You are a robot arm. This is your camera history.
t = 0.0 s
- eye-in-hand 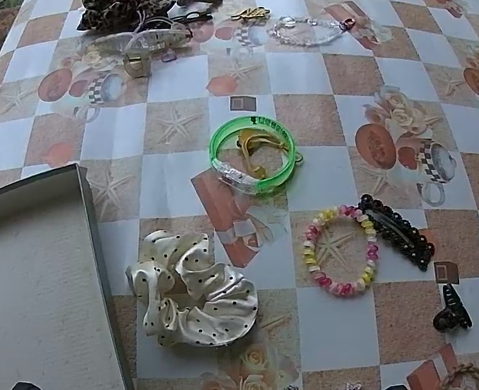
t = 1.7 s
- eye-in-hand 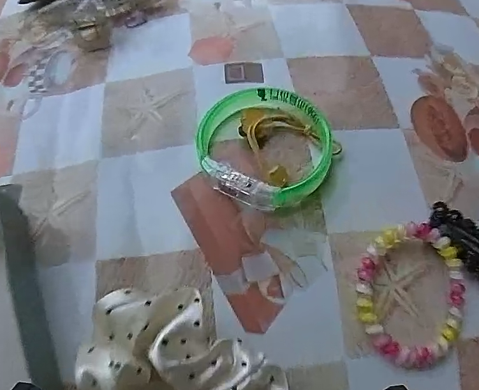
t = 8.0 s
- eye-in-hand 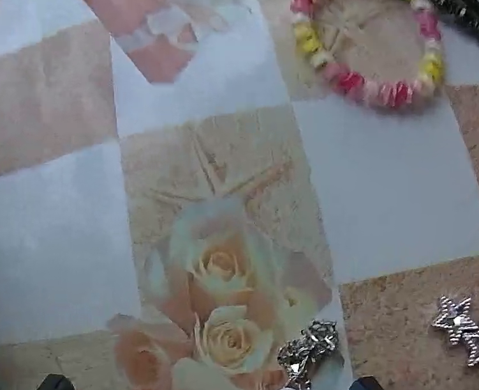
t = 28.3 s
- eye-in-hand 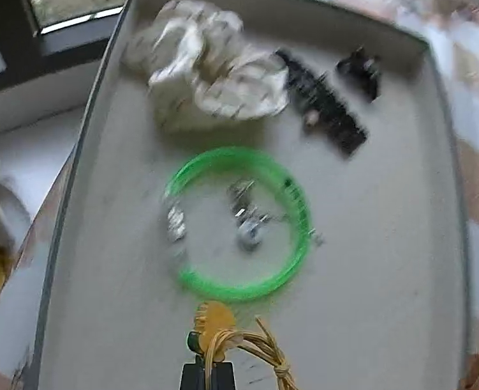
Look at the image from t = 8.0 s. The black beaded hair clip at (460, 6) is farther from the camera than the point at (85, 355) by 3 cm.
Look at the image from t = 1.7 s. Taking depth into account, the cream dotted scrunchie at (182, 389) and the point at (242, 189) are 10 cm apart.
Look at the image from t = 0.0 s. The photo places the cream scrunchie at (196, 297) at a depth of 28 cm.
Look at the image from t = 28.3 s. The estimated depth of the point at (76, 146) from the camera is 17 cm.
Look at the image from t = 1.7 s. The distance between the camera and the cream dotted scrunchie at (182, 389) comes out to 15 cm.
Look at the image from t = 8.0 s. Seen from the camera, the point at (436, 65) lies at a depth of 14 cm.
